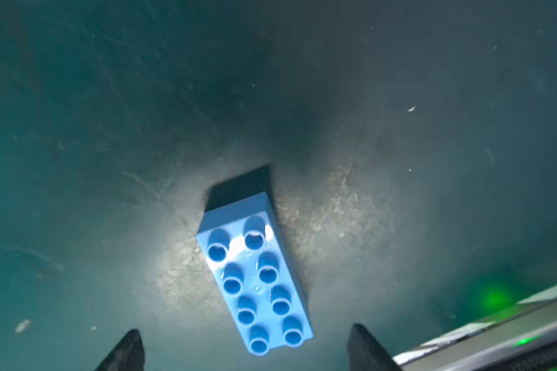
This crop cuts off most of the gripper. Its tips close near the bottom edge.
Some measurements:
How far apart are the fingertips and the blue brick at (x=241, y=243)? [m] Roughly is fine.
About 0.04 metres.
